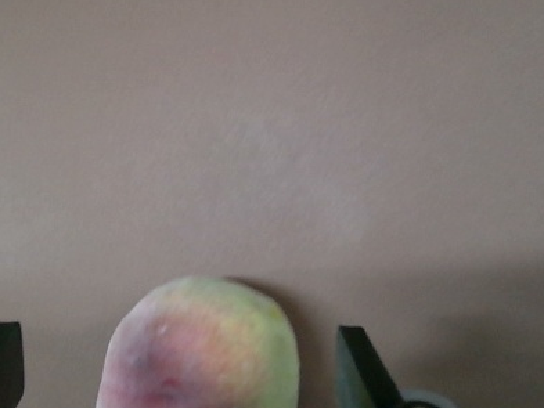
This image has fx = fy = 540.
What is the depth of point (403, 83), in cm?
21.8
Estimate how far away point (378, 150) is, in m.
0.22
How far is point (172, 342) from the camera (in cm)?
17.3
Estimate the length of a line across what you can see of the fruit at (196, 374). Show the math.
True span ≈ 6.6 cm
Opposite edges: (103, 374), (298, 374)
Span in the image = 298 − 103 = 195 px
